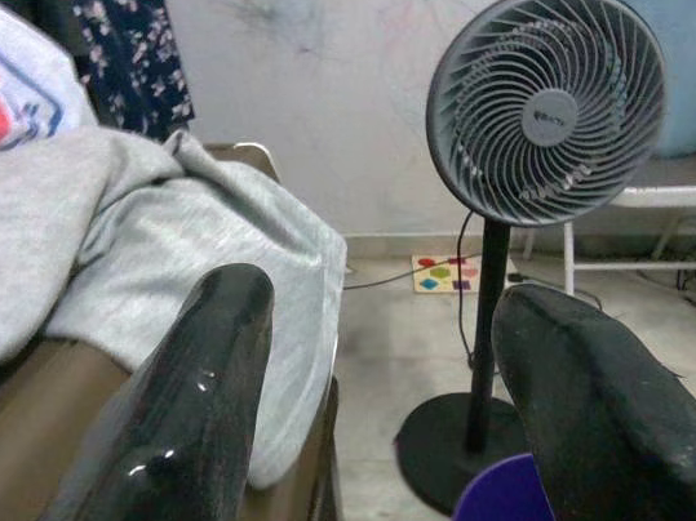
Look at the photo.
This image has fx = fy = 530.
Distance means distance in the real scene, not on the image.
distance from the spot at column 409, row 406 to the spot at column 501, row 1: 32.6 inches.
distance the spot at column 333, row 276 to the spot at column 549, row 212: 14.7 inches.
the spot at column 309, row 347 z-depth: 12.0 inches.
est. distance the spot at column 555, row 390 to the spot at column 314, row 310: 9.4 inches.
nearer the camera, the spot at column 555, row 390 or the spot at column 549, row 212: The spot at column 555, row 390.
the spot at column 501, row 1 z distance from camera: 22.3 inches.
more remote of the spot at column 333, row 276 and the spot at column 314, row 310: The spot at column 333, row 276.
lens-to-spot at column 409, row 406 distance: 44.6 inches.
